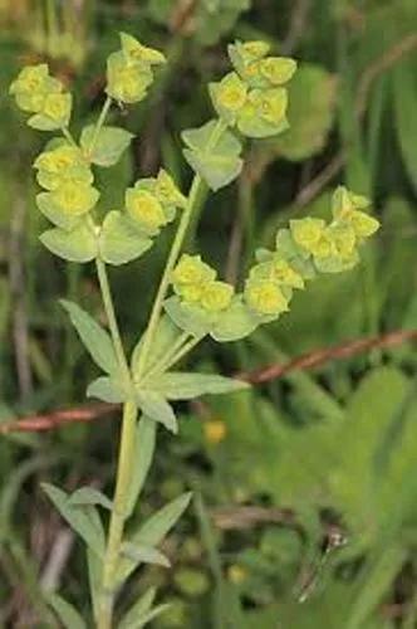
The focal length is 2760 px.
- the yellow flower at (127, 79) - width (mm): 12
- gripper opening for the lance-shaped leaf at (194, 385) (mm): 5
- real length of the green leaf at (141, 459) (mm): 25
- the green stem at (173, 253) size along longest axis (mm): 62
- the lance-shaped leaf at (194, 385) overall length (mm): 24
